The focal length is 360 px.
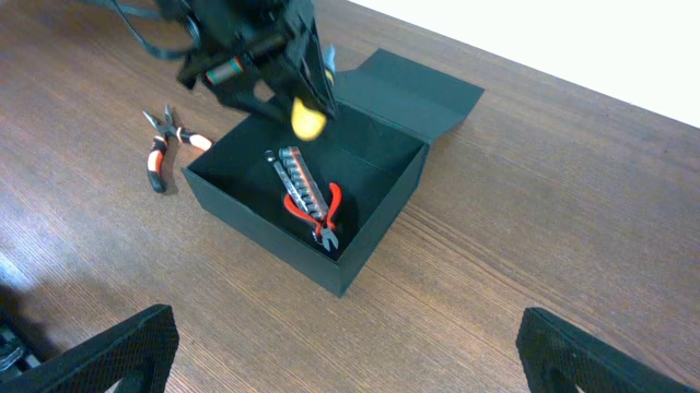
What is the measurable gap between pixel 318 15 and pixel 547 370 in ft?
2.459

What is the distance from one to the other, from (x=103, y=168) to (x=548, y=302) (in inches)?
22.38

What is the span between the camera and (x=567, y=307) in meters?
0.373

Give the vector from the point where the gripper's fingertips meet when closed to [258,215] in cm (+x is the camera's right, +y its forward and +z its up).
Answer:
(-8.3, 24.2, 1.6)

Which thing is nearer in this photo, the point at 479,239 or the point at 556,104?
the point at 479,239

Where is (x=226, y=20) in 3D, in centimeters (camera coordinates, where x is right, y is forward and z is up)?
(-7.4, 21.6, 10.8)

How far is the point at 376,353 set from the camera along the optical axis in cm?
34.3

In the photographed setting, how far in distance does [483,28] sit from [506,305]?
49.5 cm

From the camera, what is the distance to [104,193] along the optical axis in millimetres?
446

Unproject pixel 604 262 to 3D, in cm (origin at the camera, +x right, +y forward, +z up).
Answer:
(29.7, 40.5, -7.8)

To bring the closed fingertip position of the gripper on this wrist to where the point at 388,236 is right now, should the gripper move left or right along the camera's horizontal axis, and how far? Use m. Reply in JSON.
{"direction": "right", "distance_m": 0.050}

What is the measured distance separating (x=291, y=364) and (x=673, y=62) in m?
0.663

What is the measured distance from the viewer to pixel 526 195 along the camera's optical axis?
1.502ft

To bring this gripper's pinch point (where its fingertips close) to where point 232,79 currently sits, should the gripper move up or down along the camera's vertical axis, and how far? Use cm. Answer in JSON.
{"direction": "up", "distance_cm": 11.6}

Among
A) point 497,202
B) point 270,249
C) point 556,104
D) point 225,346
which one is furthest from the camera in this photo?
point 556,104

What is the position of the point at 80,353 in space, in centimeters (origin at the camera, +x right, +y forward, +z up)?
(-5.0, 6.6, -3.0)

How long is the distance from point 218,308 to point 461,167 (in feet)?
1.140

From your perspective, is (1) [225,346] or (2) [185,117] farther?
(2) [185,117]

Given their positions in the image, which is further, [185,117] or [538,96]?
[538,96]

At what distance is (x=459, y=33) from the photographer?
66.1cm

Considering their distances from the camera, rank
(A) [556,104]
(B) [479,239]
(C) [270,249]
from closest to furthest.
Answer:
(C) [270,249] < (B) [479,239] < (A) [556,104]

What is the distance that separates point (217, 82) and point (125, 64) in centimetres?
47.6

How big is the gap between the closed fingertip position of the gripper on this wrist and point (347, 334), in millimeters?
278

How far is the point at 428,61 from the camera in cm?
62.4

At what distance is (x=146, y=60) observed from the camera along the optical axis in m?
0.608

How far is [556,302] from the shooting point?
37.6 centimetres

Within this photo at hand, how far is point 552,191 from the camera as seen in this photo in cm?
46.3
